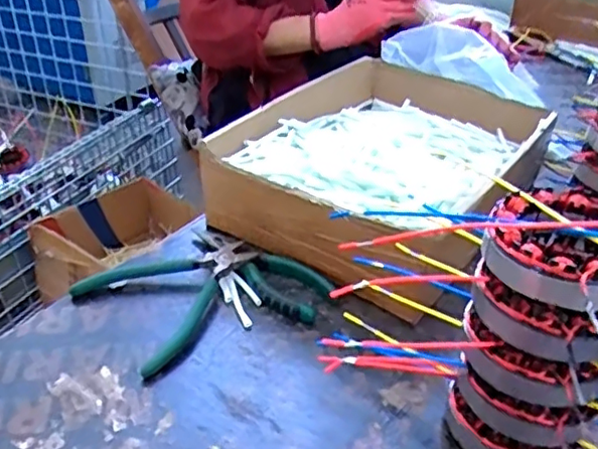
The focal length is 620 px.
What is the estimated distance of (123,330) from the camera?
484 millimetres

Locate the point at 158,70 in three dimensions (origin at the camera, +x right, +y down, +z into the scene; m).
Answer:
(-0.246, -0.268, 1.091)

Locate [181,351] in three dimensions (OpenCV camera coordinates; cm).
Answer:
(-8.9, 9.7, 47.6)

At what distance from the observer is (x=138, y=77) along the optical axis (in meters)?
1.35

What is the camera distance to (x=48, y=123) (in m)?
1.50

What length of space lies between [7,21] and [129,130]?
442 mm

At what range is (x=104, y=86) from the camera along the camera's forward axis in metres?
1.45

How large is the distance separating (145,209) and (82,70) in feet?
1.34

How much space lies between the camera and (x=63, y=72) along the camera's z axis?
54.86 inches

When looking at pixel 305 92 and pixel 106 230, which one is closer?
pixel 305 92

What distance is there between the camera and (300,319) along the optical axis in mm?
502

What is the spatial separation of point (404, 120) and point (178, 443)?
0.44 meters

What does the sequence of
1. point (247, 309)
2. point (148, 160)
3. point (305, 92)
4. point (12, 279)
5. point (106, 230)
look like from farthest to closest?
point (148, 160), point (106, 230), point (12, 279), point (305, 92), point (247, 309)

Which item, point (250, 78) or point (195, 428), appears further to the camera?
point (250, 78)

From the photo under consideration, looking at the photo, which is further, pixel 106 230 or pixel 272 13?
pixel 106 230

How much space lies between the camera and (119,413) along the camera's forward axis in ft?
1.40

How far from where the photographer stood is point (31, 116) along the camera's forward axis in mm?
1568

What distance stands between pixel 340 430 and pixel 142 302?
198 mm

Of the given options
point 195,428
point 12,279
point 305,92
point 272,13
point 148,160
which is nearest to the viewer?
point 195,428

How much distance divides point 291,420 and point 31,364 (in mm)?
196

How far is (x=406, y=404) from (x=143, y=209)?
2.967 ft

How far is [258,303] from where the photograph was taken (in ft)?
1.71

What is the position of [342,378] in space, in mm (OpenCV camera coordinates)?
(32, 113, 457)
